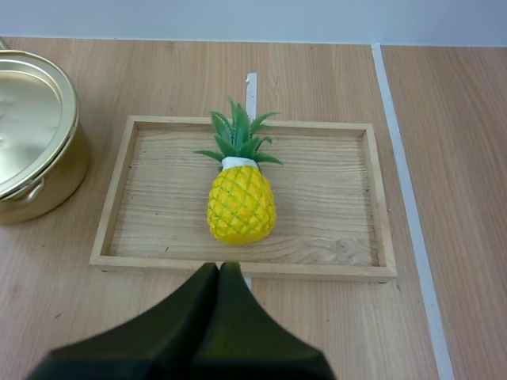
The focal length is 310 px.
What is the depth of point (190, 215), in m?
0.297
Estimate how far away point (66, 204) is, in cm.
31.1
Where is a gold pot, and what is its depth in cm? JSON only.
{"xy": [44, 150], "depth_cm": 25.1}
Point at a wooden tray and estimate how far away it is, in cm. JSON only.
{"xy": [331, 235], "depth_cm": 29.0}
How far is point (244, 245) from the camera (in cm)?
28.5
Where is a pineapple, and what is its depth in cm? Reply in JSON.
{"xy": [242, 211], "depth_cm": 23.8}
